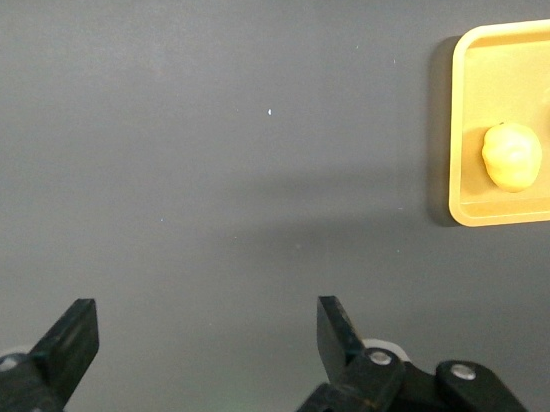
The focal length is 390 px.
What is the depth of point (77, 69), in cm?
52.5
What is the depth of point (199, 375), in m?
0.627
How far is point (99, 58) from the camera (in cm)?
52.2
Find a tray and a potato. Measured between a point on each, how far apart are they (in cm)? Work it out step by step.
Tray: at (480, 73), depth ≈ 51.6 cm
Potato: at (510, 155), depth ≈ 48.8 cm
Offset across the image ≈ 11.4 cm
Depth offset = 51.6 − 48.8 = 2.8 cm
Straight-line distance = √(offset across the image² + depth offset²) = √(11.4² + 2.8²) = 11.7 cm
